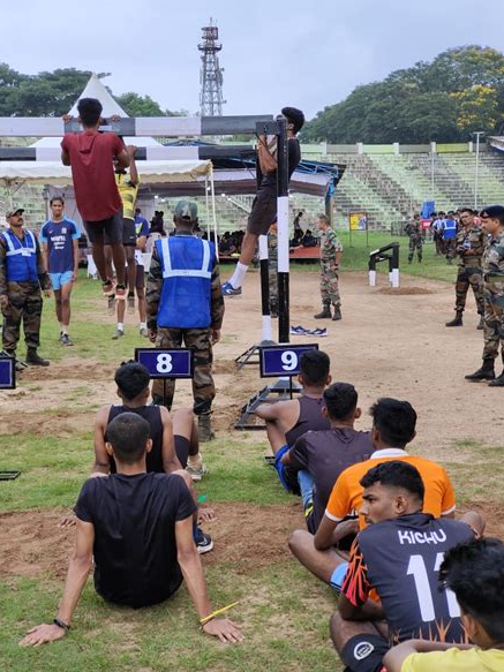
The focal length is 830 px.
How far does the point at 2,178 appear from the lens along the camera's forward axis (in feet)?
70.3

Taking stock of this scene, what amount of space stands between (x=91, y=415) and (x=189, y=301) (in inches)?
88.0

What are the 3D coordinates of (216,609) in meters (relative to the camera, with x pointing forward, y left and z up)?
(4.33, 0.18, -1.41)

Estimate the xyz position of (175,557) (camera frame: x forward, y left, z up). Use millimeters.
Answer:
(4200, 382, -1111)

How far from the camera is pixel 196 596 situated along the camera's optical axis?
4029 mm

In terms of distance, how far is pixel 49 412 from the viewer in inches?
343

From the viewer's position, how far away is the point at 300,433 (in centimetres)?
550

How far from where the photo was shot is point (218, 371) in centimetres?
1066

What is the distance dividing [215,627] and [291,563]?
0.97 metres

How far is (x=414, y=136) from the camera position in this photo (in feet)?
238

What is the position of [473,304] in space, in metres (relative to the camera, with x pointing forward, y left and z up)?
(17.69, -4.71, 0.66)

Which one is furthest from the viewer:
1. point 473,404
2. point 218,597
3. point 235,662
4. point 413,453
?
point 473,404

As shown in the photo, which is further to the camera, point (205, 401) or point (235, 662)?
point (205, 401)

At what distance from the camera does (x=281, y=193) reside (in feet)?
24.3

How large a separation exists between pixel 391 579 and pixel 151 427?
2144mm

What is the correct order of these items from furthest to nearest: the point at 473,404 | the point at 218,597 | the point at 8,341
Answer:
the point at 8,341
the point at 473,404
the point at 218,597

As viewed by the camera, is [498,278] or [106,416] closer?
[106,416]

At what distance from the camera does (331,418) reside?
4.83 metres

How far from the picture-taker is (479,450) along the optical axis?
7.24m

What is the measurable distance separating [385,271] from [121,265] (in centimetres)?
2055

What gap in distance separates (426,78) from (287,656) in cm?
7970

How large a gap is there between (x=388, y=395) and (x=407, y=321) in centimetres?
656

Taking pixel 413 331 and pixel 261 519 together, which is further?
pixel 413 331
